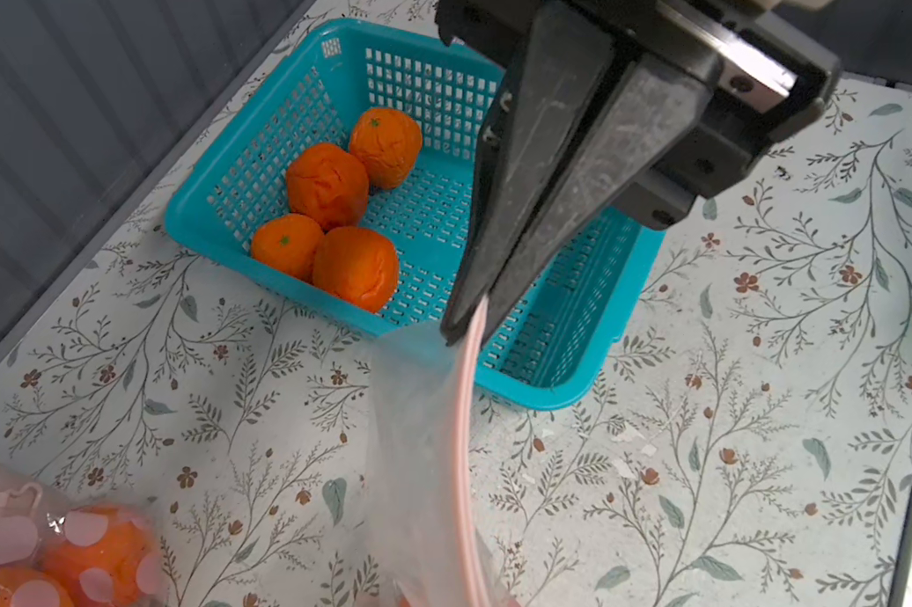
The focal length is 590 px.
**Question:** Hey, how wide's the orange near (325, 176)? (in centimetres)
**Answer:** 7.4 centimetres.

